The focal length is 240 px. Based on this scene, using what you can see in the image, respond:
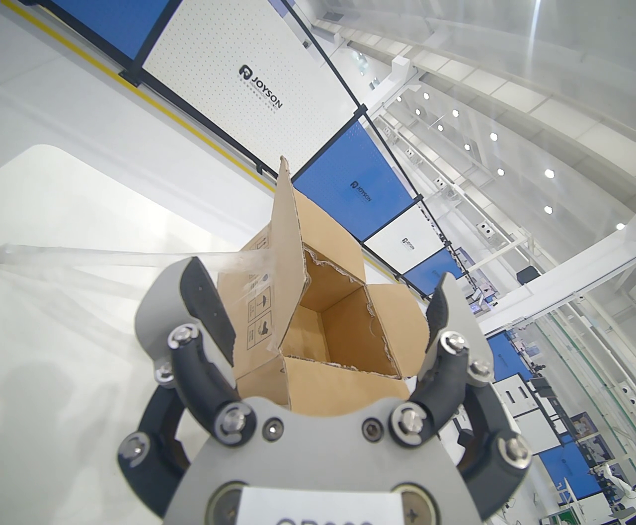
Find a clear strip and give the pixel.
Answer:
(99, 257)

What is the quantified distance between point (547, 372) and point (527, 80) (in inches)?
257.23

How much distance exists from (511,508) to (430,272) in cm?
330.0

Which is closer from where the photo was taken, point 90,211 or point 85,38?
point 90,211

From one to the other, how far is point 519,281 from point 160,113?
6.893 metres

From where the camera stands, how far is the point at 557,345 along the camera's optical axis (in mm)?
5190

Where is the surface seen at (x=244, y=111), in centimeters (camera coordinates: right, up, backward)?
(-68.4, 129.7, -198.7)

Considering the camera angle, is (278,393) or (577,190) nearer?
(278,393)

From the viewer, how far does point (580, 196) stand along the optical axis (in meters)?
4.653

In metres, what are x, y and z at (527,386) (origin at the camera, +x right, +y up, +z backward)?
(2.031, -1.234, -2.234)

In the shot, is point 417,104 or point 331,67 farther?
point 417,104

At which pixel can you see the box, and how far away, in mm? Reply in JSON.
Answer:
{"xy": [322, 323], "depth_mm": 616}

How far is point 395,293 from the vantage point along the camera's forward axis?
581mm

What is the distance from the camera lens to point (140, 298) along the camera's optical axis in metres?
0.331

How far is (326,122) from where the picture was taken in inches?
86.52

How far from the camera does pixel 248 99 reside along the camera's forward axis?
6.315 feet

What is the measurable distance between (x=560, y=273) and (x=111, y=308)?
22.047ft

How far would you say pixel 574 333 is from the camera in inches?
200.40

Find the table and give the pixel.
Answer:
[59,198]

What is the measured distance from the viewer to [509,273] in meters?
5.722
